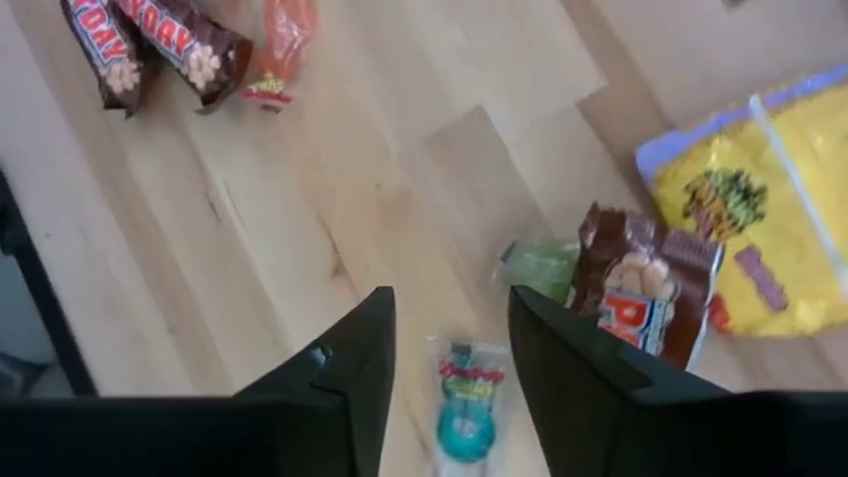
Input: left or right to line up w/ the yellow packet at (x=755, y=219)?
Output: right
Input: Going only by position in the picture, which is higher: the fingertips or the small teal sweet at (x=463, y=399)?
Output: the fingertips
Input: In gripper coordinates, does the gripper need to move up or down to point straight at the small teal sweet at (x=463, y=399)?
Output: down
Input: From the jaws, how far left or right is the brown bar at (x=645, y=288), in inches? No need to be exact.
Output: right: 2 in
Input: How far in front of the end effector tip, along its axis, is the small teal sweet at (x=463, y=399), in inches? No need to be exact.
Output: 2 in
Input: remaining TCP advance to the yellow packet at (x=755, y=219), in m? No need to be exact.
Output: 0.04 m
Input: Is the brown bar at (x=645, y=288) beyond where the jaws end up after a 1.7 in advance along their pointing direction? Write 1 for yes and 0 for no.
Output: 0
